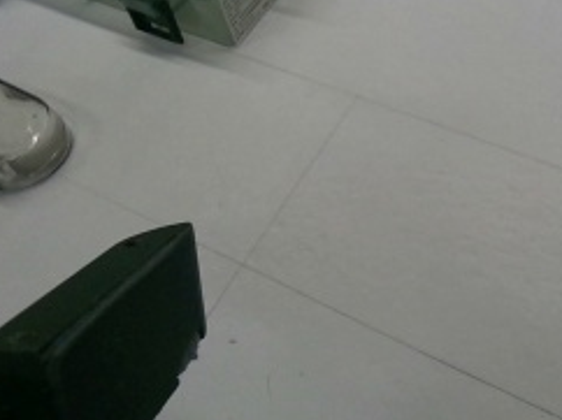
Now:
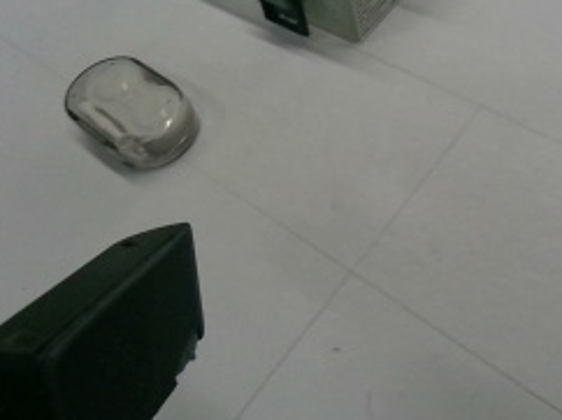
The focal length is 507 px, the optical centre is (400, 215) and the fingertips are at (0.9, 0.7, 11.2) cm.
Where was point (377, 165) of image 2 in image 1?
[261, 161]
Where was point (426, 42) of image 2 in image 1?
[301, 42]
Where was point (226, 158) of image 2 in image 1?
[105, 170]
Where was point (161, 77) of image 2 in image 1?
[25, 93]
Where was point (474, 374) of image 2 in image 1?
[373, 346]
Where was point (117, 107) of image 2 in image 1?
out of view
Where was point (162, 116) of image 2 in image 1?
[28, 132]
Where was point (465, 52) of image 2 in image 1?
[340, 48]
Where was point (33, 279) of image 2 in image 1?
out of view
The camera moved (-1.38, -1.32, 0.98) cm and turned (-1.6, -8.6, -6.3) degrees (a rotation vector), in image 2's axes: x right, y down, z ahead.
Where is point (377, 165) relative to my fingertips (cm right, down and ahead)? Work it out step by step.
In image 1: (261, 161)
Lens distortion: small
With the camera's turn undone = (261, 161) rotated by (1.6, 8.6, 6.3) degrees = (347, 138)
Shift in x = 347 - 377 = -30 px
Pixels from centre = 347 - 400 = -53 px
Depth = (focal length * move right - pixels from centre * move ahead) / shift = (507 * (-1.38) - (-53) * 0.98) / (-30) = (-699.66 - (-51.94)) / (-30) = -647.72 / (-30) = 21.6 cm
Right of the camera = (x - centre x) * depth / focal length = (377 - 400) * 21.6 / 507 = -1.0 cm
Down from the camera = (y - centre y) * depth / focal length = (165 - 215) * 21.6 / 507 = -2.1 cm
From the fingertips = (right, down, depth) - fingertips = (-1.0, -2.1, 21.6) - (0.9, 0.7, 11.2) = (-1.9, -2.8, 10.4) cm
Between the fingers? no
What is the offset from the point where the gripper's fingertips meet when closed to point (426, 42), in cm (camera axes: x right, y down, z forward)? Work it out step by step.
In image 1: (301, 42)
Lens distortion: small
With the camera's turn undone = (301, 42) rotated by (1.6, 8.6, 6.3) degrees = (398, 23)
Shift in x = 398 - 426 = -28 px
Pixels from centre = 398 - 400 = -2 px
Depth = (focal length * move right - pixels from centre * move ahead) / shift = (507 * (-1.38) - (-2) * 0.98) / (-28) = (-699.66 - (-1.96)) / (-28) = -697.7 / (-28) = 24.9 cm
Right of the camera = (x - centre x) * depth / focal length = (426 - 400) * 24.9 / 507 = 1.3 cm
Down from the camera = (y - centre y) * depth / focal length = (42 - 215) * 24.9 / 507 = -8.5 cm
From the fingertips = (right, down, depth) - fingertips = (1.3, -8.5, 24.9) - (0.9, 0.7, 11.2) = (0.4, -9.2, 13.7) cm
Between the fingers? no
